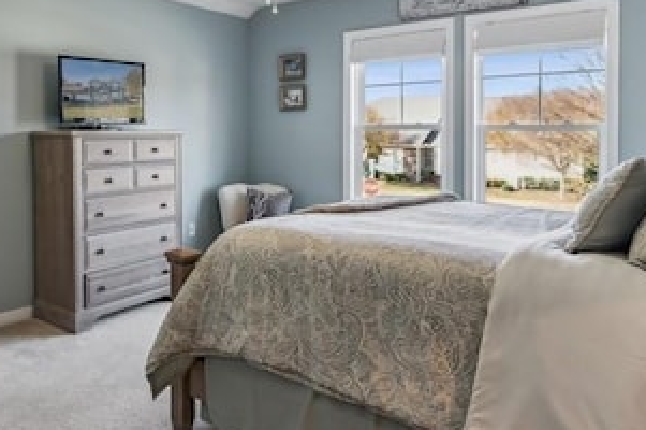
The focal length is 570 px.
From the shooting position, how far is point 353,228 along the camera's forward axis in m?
2.20

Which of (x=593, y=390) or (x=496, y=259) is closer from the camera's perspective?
(x=593, y=390)

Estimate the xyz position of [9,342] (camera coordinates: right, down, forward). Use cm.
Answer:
(-189, 77, 325)

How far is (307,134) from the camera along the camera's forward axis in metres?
5.29

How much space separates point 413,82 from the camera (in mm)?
4828

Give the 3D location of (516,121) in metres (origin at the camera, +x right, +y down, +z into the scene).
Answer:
(1.35, -0.71, 4.45)

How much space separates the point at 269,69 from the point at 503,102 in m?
2.11

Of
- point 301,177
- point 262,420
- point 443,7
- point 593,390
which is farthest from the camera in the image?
point 301,177

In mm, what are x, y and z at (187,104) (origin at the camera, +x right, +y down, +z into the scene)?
(-1206, -979, 4830)

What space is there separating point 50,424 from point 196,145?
9.82 feet

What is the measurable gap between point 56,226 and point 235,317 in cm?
198

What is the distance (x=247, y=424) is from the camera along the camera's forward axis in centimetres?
224

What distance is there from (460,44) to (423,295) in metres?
3.15

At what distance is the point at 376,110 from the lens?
198 inches

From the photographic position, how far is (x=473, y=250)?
189 cm

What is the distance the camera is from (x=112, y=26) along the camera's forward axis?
404cm

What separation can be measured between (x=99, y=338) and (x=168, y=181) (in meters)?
1.24

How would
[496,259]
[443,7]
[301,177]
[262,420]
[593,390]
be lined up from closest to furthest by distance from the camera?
1. [593,390]
2. [496,259]
3. [262,420]
4. [443,7]
5. [301,177]

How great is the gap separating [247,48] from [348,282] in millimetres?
4059

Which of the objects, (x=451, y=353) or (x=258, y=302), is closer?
(x=451, y=353)

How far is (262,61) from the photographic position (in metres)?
5.43

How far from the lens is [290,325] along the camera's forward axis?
206 centimetres
